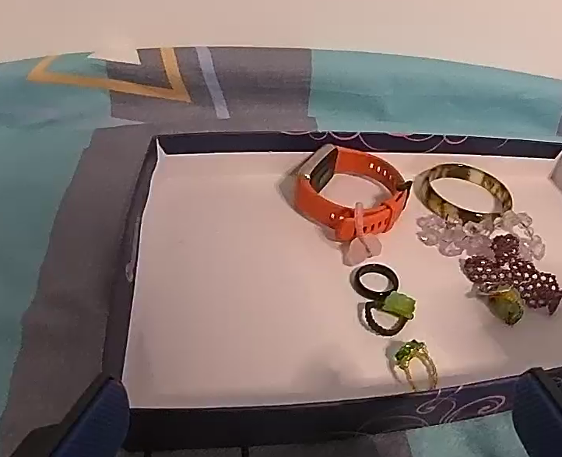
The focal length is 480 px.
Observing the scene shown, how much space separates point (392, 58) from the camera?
15.18 inches

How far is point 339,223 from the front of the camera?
248 millimetres

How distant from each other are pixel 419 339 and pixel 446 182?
0.465ft

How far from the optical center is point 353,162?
0.984 ft

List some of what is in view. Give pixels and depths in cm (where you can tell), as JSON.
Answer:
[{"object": "clear bead bracelet", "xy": [471, 233]}, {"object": "orange watch band", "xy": [350, 195]}, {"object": "dark blue tray", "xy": [284, 428], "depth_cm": 15.7}, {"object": "dark red bead bracelet", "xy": [518, 276]}]

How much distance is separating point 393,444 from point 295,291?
3.44 inches

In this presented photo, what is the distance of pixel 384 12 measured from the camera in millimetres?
367

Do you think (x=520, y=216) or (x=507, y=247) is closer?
(x=507, y=247)

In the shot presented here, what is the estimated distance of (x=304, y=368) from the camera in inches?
7.63

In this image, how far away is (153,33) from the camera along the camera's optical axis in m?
0.367

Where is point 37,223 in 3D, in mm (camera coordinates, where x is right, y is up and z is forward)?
(-145, 4, 259)

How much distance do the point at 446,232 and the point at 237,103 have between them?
21.4 cm

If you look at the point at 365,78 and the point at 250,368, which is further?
the point at 365,78

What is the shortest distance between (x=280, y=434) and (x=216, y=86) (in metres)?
0.296

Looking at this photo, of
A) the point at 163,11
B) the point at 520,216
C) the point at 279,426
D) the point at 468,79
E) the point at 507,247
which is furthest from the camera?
the point at 468,79

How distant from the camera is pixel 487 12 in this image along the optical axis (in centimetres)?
36.6

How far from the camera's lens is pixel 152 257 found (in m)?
0.240

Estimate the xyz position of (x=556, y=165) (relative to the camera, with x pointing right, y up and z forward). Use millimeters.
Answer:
(210, 50, 321)
